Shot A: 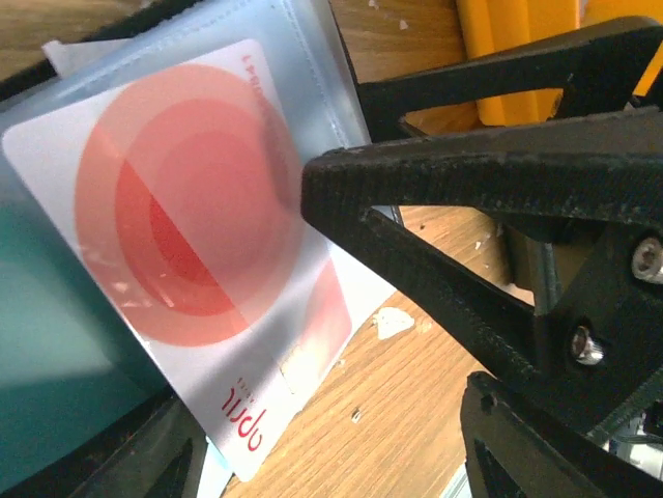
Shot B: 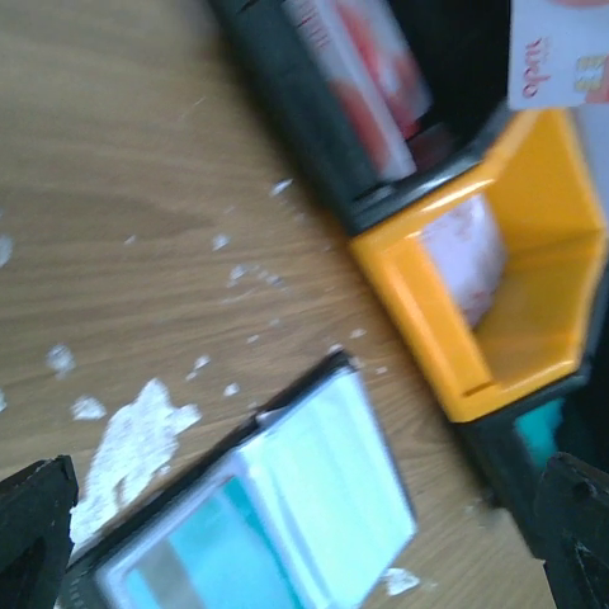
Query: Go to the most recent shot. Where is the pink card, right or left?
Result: Right.
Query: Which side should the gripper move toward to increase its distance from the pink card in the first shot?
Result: Right.
